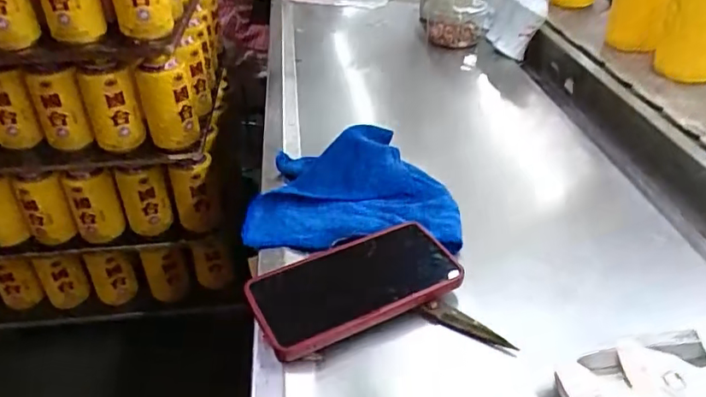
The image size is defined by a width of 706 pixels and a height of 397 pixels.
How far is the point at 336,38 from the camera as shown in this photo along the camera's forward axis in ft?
4.530

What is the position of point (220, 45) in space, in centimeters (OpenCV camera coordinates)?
(-33.6, -38.8, 138.9)

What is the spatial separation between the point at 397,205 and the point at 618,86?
16.74 inches

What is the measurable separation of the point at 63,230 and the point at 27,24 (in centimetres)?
40.8

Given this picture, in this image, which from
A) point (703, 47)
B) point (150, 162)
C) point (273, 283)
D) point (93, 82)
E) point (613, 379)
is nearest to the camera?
point (613, 379)

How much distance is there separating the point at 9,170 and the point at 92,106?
21.2 centimetres

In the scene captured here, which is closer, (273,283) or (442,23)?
(273,283)

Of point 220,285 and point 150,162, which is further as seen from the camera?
point 220,285

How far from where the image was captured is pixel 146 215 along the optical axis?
43.08 inches

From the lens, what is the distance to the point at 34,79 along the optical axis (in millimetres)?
933

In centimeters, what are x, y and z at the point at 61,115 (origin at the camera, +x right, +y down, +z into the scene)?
(-52.1, -14.9, 97.7)

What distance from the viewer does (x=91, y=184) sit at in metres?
1.033

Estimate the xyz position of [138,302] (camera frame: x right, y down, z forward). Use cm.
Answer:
(-49.4, 23.9, 125.5)

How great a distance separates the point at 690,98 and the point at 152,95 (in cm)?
82.7

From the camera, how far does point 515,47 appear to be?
98.6 centimetres

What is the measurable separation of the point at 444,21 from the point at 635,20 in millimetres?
351

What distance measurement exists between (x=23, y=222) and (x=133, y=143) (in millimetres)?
296

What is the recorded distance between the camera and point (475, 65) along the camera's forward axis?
1111 mm

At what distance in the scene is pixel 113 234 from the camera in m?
1.100

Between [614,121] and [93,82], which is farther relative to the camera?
[93,82]

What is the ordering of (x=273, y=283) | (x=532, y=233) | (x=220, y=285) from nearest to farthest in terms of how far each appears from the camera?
(x=273, y=283) → (x=220, y=285) → (x=532, y=233)

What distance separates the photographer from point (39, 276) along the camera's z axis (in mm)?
1189

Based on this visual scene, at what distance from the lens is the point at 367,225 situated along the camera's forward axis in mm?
517
